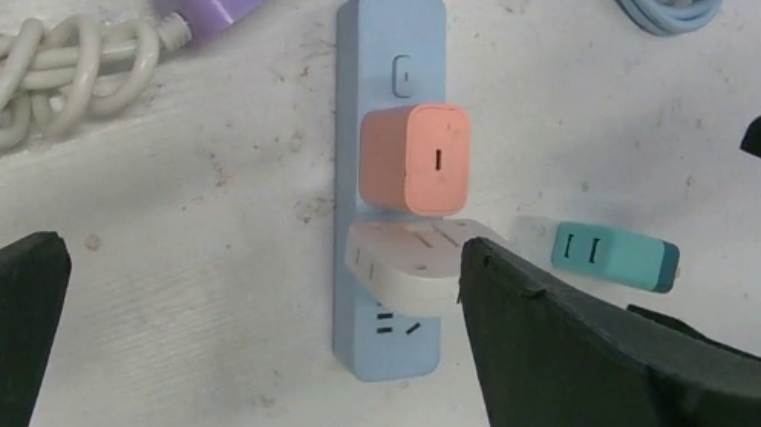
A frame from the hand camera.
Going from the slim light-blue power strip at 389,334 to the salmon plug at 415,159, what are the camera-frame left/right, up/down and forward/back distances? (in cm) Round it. 0 to the right; 8 up; 5 back
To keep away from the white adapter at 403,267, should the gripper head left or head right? left
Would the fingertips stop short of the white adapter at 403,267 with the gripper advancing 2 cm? yep
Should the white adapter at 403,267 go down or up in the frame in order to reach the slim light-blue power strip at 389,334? down
